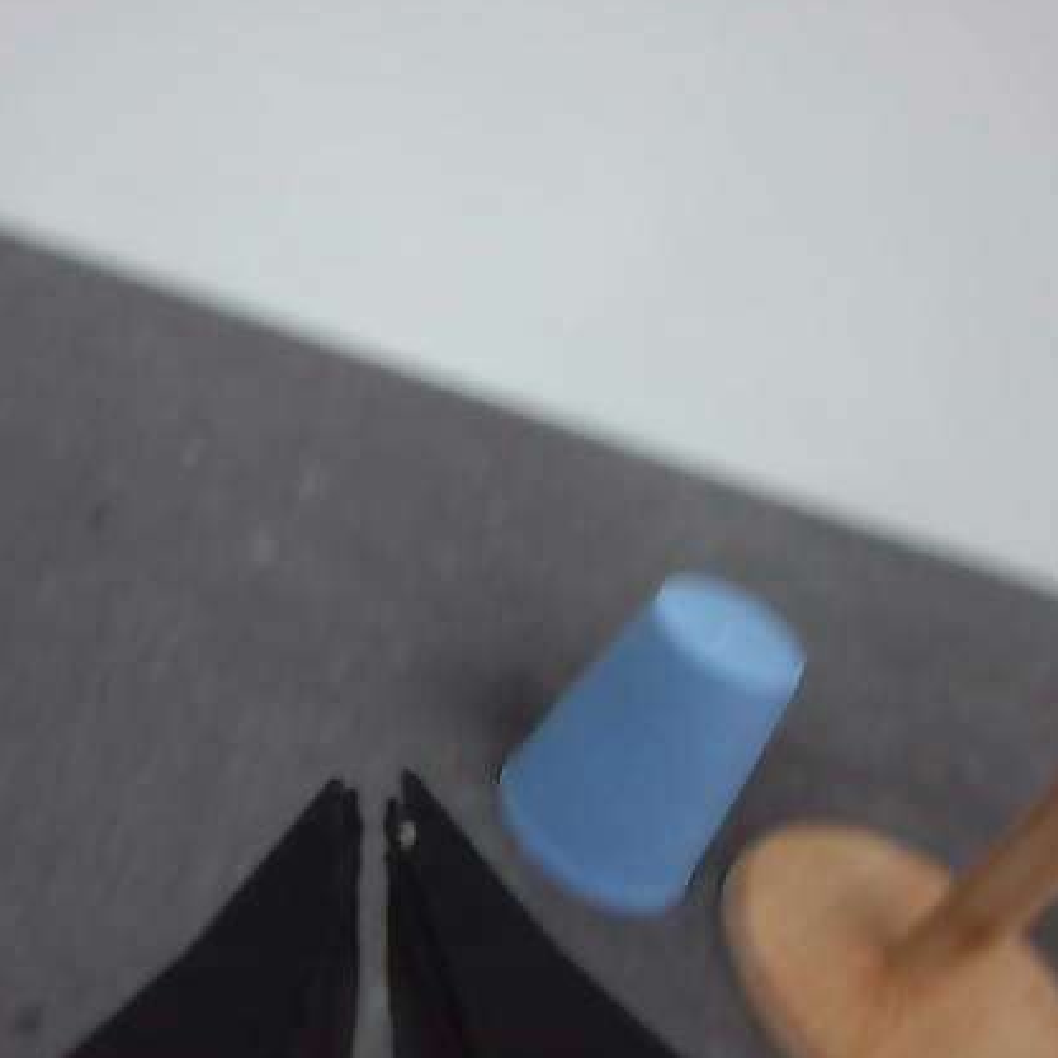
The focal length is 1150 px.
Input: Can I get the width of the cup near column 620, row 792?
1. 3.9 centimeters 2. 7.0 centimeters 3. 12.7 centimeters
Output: 2
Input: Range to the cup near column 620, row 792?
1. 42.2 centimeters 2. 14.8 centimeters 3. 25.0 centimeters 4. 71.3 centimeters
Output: 1
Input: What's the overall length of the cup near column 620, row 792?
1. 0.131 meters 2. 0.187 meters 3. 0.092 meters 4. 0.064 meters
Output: 1
